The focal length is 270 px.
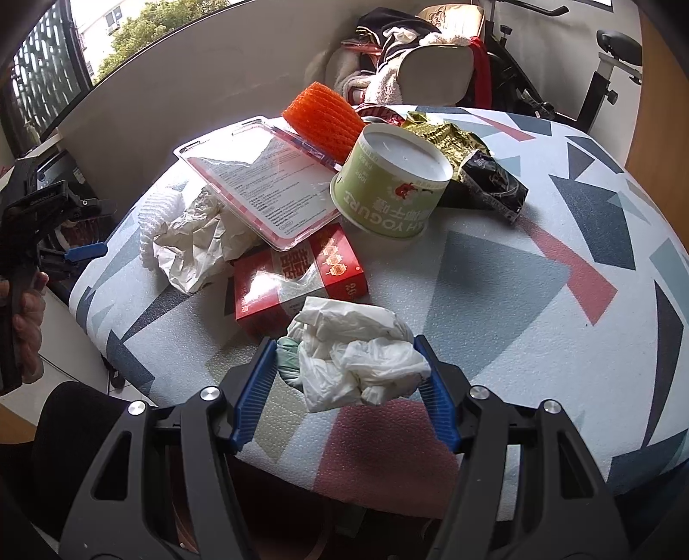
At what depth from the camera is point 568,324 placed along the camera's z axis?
5.02 inches

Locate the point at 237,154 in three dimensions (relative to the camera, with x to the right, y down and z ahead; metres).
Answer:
(-0.095, -0.108, 0.203)

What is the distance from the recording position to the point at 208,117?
94.3 cm

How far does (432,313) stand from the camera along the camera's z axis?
0.159m

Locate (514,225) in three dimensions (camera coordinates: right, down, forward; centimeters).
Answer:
(14.5, -4.3, 19.0)

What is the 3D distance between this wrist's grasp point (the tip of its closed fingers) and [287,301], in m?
0.051

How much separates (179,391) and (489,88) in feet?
3.770

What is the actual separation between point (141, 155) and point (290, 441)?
140.9 cm

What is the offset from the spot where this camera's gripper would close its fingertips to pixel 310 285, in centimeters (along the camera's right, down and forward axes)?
(-2.2, -3.1, 3.3)

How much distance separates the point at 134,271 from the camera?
266mm

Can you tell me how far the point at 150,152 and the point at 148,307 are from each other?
119.8 cm

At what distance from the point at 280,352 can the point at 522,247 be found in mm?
189

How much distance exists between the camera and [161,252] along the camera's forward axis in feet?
0.613

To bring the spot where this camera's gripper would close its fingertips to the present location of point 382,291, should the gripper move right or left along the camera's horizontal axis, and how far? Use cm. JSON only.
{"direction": "right", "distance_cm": 2.4}

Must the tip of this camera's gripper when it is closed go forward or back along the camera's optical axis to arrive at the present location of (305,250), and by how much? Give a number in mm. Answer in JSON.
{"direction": "forward", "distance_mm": 53}

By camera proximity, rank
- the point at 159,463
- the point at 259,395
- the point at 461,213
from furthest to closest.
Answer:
1. the point at 461,213
2. the point at 259,395
3. the point at 159,463

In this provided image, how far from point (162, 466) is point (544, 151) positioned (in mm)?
465

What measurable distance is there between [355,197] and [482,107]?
98.8 cm

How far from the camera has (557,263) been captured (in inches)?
6.19

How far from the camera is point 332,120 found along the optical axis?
20.0 centimetres

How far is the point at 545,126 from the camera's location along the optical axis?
32.3 cm

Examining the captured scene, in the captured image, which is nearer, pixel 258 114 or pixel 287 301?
pixel 287 301

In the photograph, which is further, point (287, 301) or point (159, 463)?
point (287, 301)

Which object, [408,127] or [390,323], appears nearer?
[390,323]

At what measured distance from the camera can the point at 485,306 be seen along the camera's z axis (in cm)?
15.3

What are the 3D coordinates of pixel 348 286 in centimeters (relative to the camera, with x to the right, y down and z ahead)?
(0.2, 0.6, 16.5)

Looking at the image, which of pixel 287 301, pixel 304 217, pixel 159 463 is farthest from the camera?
pixel 304 217
